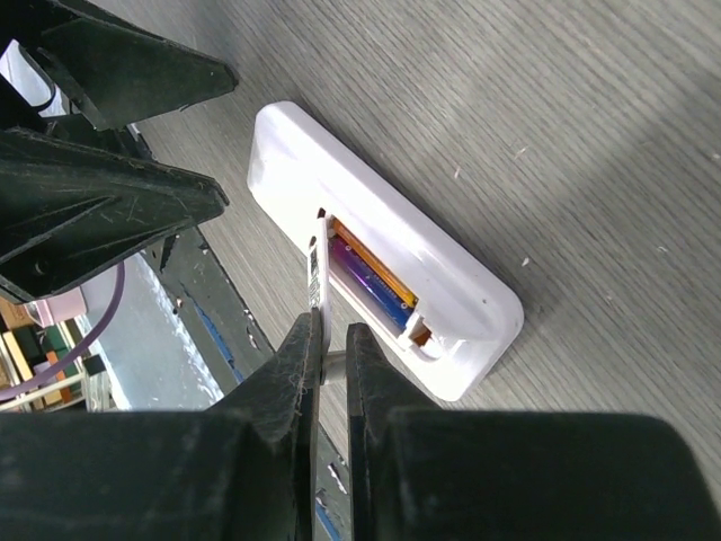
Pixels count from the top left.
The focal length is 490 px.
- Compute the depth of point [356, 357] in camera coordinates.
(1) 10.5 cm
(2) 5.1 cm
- (1)
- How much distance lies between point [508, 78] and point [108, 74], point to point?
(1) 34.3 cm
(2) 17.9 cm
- (2)
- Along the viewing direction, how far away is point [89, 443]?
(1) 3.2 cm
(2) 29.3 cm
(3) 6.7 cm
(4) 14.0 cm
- (1)
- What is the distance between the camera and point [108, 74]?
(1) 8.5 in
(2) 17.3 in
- (1)
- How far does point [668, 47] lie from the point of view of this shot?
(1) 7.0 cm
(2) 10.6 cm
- (2)
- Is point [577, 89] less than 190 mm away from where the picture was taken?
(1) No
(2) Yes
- (2)
